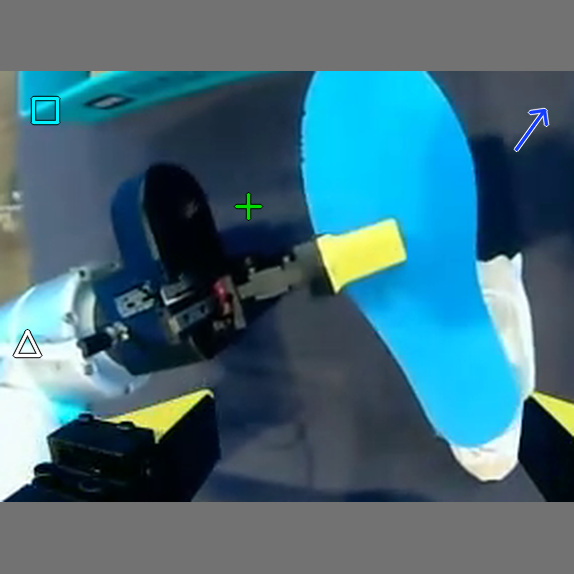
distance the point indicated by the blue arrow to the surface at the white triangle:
20 in
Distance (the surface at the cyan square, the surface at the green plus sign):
12 in
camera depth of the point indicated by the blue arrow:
14 in
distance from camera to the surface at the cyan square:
17 in
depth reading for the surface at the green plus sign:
20 in
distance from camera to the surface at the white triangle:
10 in
